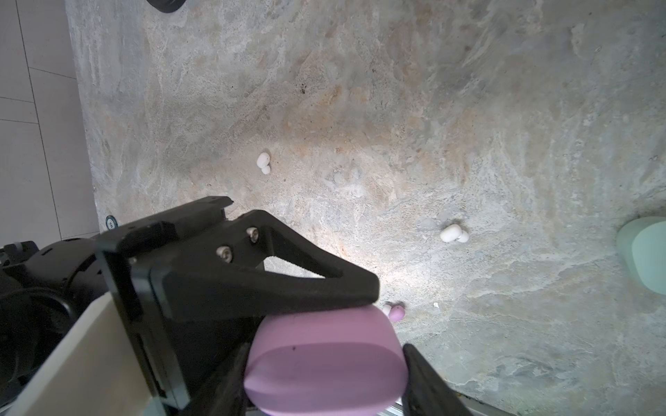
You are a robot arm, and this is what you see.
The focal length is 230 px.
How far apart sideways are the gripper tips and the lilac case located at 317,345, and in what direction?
2mm left
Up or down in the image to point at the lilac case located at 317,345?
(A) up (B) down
(A) up
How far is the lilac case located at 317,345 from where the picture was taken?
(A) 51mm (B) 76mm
(B) 76mm
